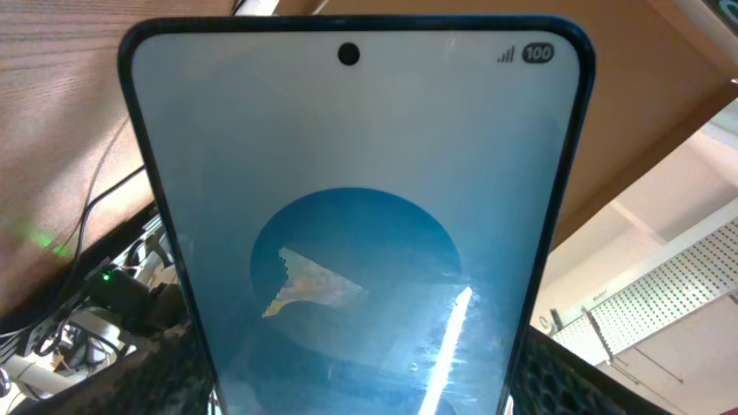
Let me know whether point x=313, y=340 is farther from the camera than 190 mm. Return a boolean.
false
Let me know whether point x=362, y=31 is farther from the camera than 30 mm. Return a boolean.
true
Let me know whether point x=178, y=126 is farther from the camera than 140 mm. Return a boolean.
false
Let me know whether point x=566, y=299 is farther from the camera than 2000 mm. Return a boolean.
true
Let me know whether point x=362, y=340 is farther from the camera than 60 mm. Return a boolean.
true
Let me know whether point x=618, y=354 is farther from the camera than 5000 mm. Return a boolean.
false
